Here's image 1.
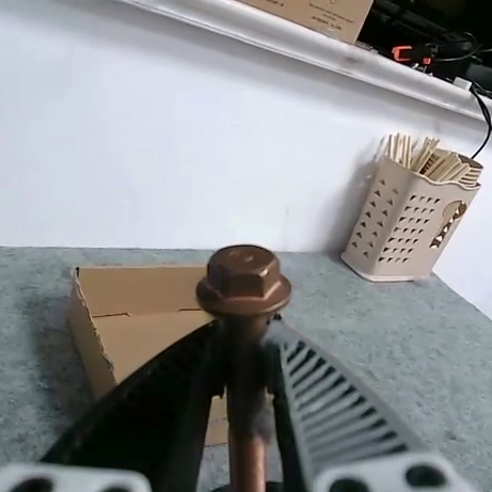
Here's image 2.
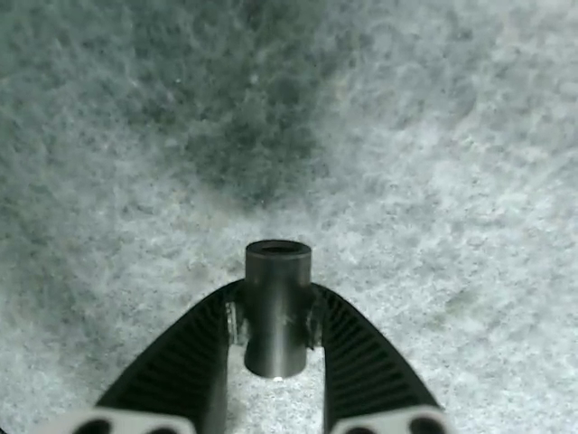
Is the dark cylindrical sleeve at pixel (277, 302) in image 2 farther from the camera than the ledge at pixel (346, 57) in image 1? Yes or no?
no
